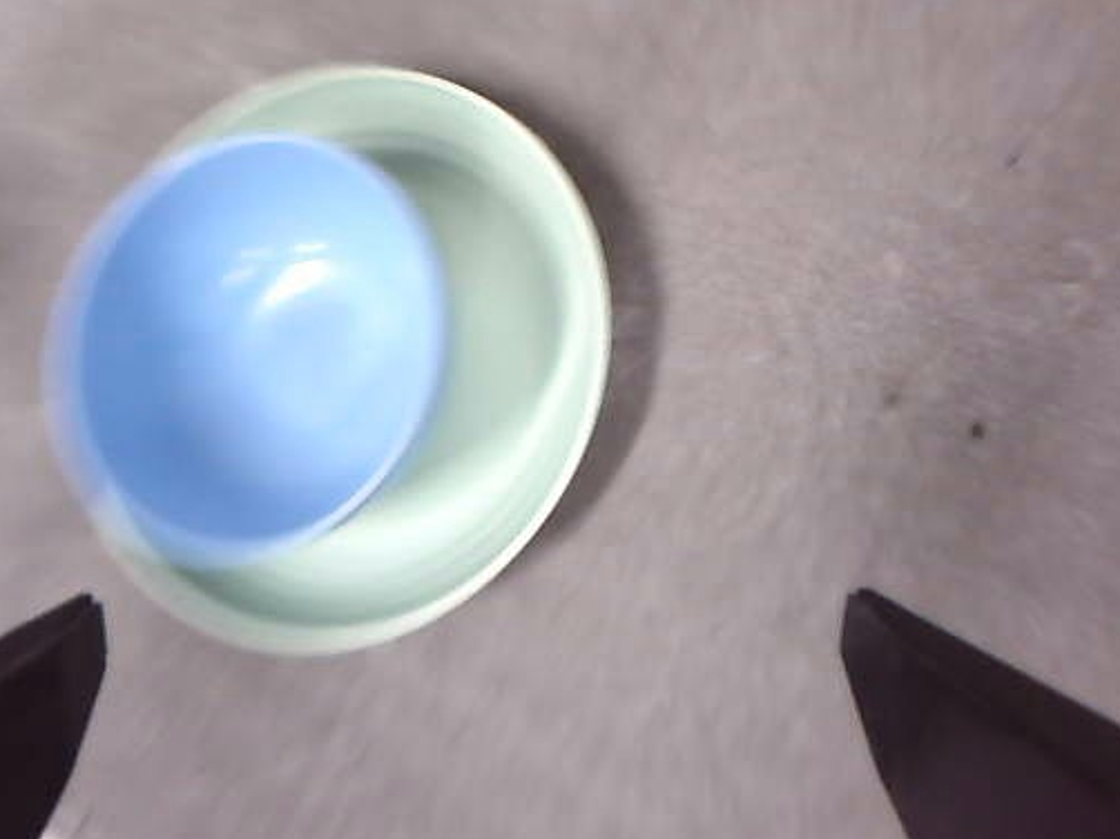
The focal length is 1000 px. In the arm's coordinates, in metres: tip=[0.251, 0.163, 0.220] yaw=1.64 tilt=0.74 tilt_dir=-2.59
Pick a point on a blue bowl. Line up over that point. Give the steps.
Blue bowl: at (248, 331)
Going straight down, the gripper lands at: (734, 650)
Offset right in the picture: about -0.160 m
Offset up in the picture: about 0.110 m
Picture right, in the arm's axes = (cos(yaw), sin(yaw)) = (cos(1.64), sin(1.64)) = (-0.069, 0.998)
Picture up, in the arm's axes = (-sin(yaw), cos(yaw)) = (-0.998, -0.069)
Move = offset right * picture right + offset up * picture up = -0.160 * (-0.069, 0.998) + 0.110 * (-0.998, -0.069) = (-0.099, -0.167) m
Target = tip + move = (0.251, 0.163) + (-0.099, -0.167) = (0.152, -0.004) m
Length of the move = sqrt((-0.099)^2 + (-0.167)^2) = 0.194 m
Already lined up (within 0.02 m)? 0.194 >= 0.02, so no
